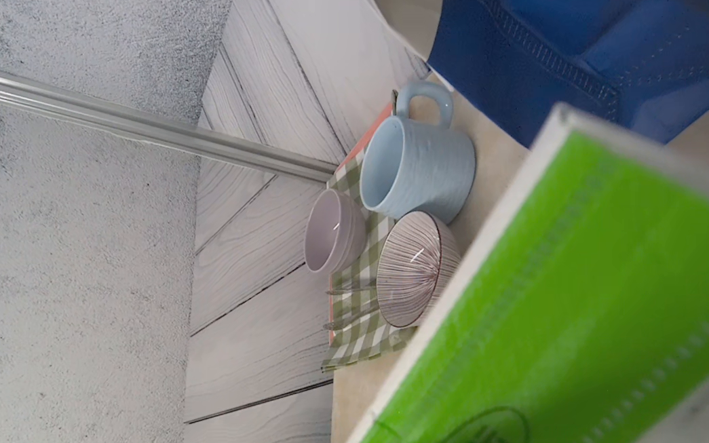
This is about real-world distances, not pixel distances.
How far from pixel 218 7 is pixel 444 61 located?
0.385 metres

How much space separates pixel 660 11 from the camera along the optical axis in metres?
0.276

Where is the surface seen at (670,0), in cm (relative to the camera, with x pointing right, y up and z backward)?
(15.6, 9.9, -27.1)

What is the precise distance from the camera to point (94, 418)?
0.561 metres

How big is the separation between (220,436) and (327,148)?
17.85 inches

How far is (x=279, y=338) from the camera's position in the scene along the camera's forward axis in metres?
0.709

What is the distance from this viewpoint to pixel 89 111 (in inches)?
26.13

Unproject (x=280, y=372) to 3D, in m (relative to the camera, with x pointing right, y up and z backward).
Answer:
(-0.120, -0.227, -0.693)

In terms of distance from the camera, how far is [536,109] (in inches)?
11.89

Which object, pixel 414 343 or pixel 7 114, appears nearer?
pixel 414 343

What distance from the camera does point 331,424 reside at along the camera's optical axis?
0.701 m

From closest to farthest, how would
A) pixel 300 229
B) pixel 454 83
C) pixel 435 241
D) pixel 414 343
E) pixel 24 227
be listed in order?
pixel 414 343 → pixel 454 83 → pixel 435 241 → pixel 24 227 → pixel 300 229

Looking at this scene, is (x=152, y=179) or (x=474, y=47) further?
(x=152, y=179)

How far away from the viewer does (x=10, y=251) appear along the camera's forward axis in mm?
580

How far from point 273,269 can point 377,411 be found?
2.211ft

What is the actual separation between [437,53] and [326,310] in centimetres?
55.3

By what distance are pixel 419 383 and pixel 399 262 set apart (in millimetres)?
421

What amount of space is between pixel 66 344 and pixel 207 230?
255 millimetres

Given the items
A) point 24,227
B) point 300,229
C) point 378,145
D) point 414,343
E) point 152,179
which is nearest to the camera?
point 414,343

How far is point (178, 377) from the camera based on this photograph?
629 millimetres

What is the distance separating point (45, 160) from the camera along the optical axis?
638 mm

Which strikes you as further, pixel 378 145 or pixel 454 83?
pixel 378 145

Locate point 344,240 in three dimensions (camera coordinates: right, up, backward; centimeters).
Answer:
(-1.6, -2.8, -60.0)
